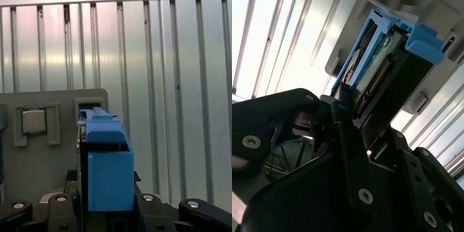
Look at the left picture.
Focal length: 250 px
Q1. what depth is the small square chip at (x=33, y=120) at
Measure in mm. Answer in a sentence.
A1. The small square chip at (x=33, y=120) is at a depth of 351 mm.

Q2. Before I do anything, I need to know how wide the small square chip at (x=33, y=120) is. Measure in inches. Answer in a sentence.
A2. Width-wise, the small square chip at (x=33, y=120) comes in at 1.3 in.

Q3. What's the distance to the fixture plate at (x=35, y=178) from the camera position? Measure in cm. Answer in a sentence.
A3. From the viewpoint of this photo, the fixture plate at (x=35, y=178) is 35.8 cm away.

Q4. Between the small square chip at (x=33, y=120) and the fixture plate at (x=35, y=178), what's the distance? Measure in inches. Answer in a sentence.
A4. The estimated distance from the fixture plate at (x=35, y=178) to the small square chip at (x=33, y=120) is 3.3 in.

